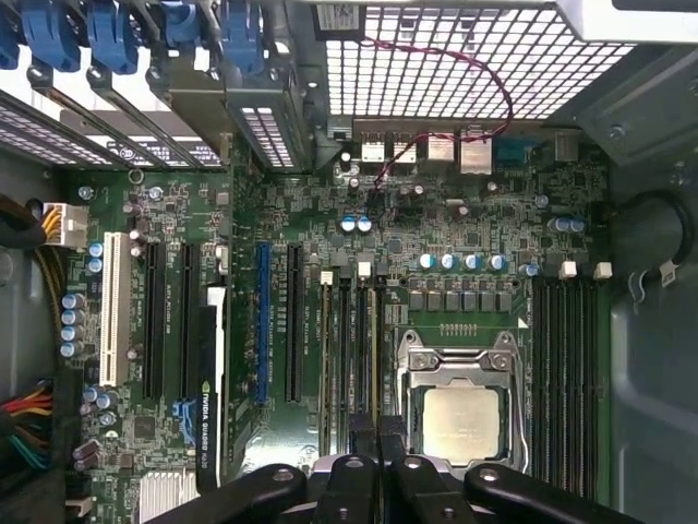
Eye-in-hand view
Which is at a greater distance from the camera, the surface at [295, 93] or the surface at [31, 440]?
The surface at [31, 440]
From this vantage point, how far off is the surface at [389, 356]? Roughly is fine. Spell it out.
Twenty-five centimetres
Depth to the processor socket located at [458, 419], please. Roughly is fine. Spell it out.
Twenty-four centimetres
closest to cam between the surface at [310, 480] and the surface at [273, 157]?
The surface at [310, 480]
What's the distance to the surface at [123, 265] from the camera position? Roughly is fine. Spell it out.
Twenty-four centimetres
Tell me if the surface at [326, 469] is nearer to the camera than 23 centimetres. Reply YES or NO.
YES
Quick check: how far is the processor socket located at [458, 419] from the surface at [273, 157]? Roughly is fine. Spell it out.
Eighteen centimetres
